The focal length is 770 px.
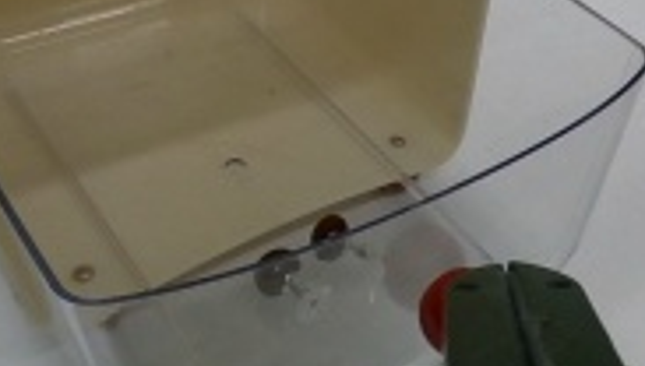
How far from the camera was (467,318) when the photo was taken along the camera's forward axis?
0.092 metres

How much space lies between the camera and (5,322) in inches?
7.90

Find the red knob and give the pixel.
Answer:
[442,307]

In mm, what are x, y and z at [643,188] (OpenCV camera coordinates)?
(107, 1, 244)

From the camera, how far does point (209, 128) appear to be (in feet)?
0.778

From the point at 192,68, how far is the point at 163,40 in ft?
0.057

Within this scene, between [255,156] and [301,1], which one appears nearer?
[255,156]

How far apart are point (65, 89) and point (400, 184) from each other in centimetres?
10.4

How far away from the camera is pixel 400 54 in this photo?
23.4 cm

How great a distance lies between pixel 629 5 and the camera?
1.091ft

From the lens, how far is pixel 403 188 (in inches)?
8.78

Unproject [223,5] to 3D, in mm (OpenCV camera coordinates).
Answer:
(-32, -60, 279)

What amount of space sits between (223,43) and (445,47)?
3.29 inches

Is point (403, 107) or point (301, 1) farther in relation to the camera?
point (301, 1)

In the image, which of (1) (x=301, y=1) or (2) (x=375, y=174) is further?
(1) (x=301, y=1)

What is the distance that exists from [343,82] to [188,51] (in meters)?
0.051

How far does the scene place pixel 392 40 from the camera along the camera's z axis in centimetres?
23.4

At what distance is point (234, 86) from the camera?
250mm
